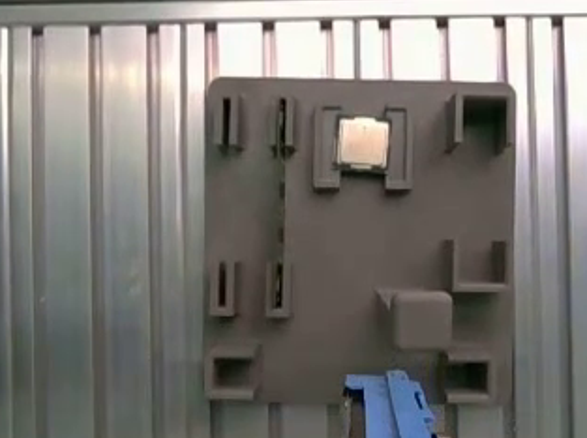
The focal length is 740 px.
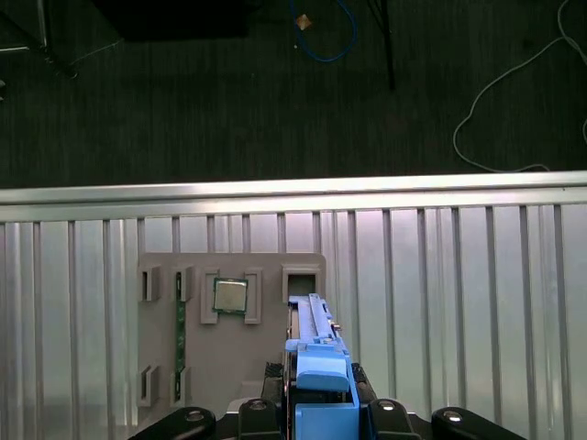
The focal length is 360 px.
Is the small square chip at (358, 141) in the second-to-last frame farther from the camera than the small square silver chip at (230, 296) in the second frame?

yes

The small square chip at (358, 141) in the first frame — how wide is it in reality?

1.3 in

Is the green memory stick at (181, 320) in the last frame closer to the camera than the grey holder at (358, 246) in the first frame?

yes

